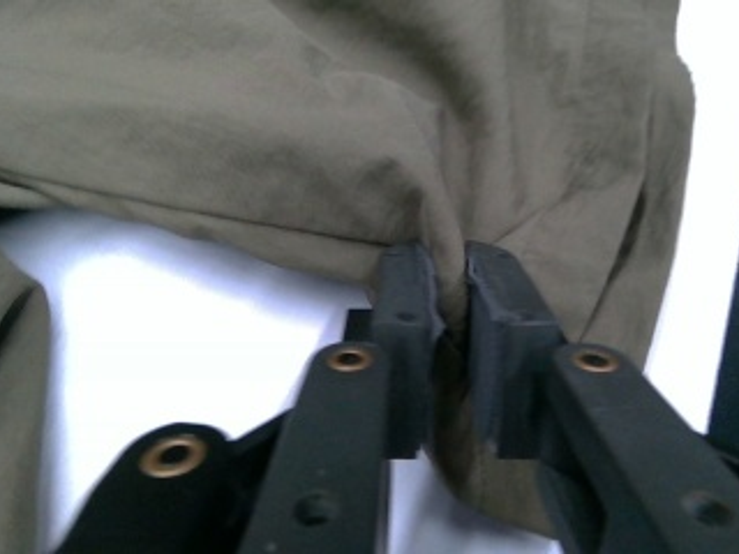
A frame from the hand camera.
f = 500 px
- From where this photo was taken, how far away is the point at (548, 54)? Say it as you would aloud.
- fourteen centimetres
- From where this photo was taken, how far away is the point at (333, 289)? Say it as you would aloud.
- eleven centimetres
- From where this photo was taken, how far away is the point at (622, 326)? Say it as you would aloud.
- ten centimetres
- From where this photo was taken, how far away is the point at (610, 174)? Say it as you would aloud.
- twelve centimetres
